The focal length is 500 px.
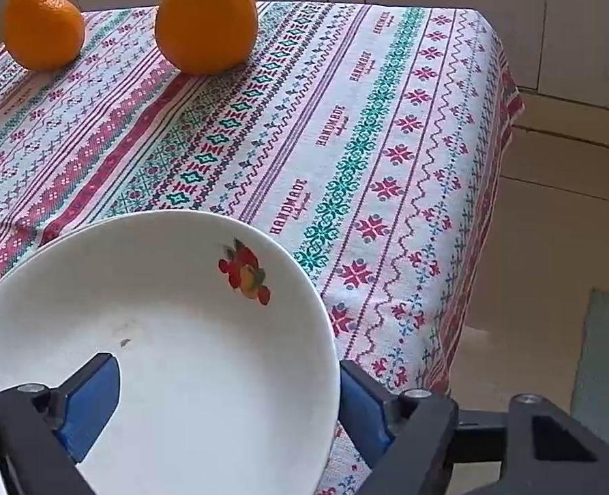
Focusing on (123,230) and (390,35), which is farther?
(390,35)

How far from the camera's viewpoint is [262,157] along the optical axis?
0.31 m

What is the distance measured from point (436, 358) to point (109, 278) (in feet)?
0.52

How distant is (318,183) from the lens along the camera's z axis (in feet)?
0.95

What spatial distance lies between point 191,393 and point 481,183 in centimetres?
21.9

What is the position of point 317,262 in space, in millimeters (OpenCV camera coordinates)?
(7, 7, 254)

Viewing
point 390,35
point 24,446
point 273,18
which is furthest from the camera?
point 273,18

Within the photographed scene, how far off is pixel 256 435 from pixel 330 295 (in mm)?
95

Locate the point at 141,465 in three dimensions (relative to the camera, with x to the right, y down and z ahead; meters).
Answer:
(-0.056, 0.078, 0.163)

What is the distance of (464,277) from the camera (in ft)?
0.93

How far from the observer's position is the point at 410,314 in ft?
0.75

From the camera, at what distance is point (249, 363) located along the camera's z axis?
0.17 m

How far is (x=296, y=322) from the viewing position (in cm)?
16.7

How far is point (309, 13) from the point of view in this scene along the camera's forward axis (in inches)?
16.52

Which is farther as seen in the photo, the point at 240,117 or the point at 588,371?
the point at 588,371

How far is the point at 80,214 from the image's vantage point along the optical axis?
0.30 metres

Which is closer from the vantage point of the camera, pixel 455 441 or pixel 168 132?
pixel 455 441

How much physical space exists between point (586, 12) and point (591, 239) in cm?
43.6

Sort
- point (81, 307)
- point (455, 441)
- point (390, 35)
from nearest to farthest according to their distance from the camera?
point (455, 441)
point (81, 307)
point (390, 35)

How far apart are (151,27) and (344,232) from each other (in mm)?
338

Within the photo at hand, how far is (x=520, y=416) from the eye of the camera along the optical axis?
0.277ft

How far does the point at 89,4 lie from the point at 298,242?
4.372 ft

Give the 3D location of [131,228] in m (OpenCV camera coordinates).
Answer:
(-0.075, -0.009, 0.214)
